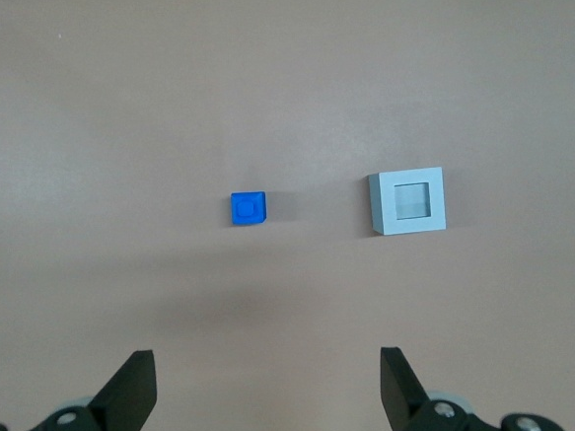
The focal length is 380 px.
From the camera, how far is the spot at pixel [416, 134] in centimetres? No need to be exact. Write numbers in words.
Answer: sixty-one centimetres
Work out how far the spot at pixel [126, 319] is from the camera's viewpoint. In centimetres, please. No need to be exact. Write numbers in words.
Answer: sixty-five centimetres
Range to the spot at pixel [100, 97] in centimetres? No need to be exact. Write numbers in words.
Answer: sixty-two centimetres
